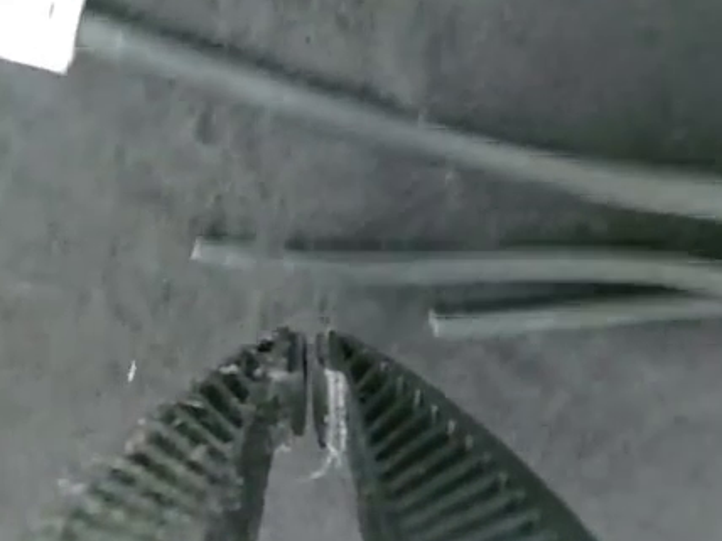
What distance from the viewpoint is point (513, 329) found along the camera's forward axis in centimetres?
14.0

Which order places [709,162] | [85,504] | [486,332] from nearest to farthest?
[85,504] → [709,162] → [486,332]

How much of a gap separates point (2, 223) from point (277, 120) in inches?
2.07

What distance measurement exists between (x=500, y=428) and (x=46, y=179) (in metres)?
0.098

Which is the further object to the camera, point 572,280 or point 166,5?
point 572,280

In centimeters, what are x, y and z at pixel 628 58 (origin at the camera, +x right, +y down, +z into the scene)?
(3.9, -3.1, 10.9)

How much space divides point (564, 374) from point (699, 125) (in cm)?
5.5

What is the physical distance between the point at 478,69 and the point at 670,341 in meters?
0.065

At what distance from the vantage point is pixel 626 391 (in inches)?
5.86

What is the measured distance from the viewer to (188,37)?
111mm

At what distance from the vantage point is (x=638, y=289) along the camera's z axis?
134mm

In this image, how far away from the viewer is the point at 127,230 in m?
0.132

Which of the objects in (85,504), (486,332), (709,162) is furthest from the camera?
(486,332)

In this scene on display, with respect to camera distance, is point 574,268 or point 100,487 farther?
point 574,268

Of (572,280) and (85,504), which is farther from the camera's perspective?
(572,280)

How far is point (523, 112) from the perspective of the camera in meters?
0.115

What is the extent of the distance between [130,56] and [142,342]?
57mm

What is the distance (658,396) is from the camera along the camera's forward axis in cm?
14.9

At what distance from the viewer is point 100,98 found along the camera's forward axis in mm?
117

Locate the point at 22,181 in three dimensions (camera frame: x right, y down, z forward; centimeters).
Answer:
(-5.6, -1.5, 12.7)

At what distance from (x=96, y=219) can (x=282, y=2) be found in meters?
0.051

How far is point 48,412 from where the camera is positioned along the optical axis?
160mm

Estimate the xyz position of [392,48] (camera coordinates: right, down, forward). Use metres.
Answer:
(0.005, -0.032, 0.110)
